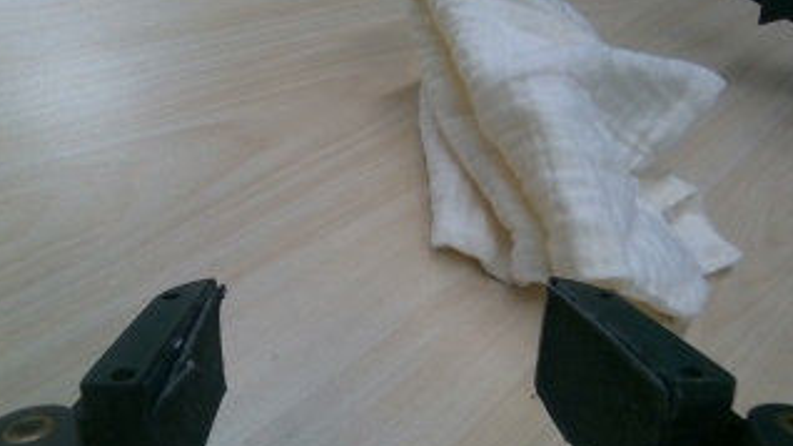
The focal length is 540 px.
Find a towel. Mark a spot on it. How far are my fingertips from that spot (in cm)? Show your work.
Where the fingertips would meet: at (375, 317), depth ≈ 11.4 cm
Towel: at (554, 113), depth ≈ 18.8 cm
Ahead = object depth − fingertip depth = 18.8 − 11.4 = 7.4 cm
Right of the fingertips ≈ 6.9 cm
Down from the fingertips ≈ -6.6 cm
Straight-line distance = √(ahead² + right² + down²) = √(7.4² + 6.9² + (-6.6)²) = 12.1 cm
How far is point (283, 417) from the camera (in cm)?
15.6
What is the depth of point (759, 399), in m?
0.198
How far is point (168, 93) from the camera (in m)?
0.228
